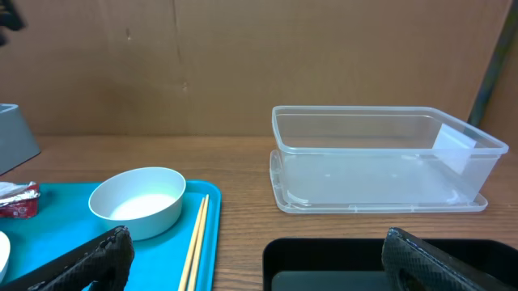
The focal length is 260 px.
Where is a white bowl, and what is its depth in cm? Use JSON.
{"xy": [135, 201], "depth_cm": 39.4}
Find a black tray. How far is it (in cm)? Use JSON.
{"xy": [308, 263], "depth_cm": 28.7}
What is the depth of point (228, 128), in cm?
63.5
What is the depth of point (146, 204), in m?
0.393
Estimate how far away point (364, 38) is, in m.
0.539
